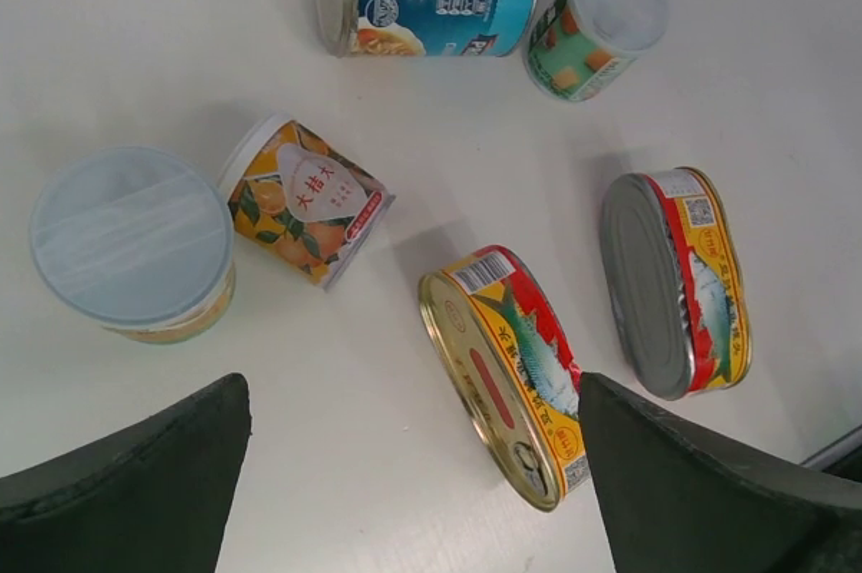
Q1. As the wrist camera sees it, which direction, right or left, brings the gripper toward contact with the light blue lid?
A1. Left

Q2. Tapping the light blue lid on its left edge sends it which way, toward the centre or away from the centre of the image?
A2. Toward the centre

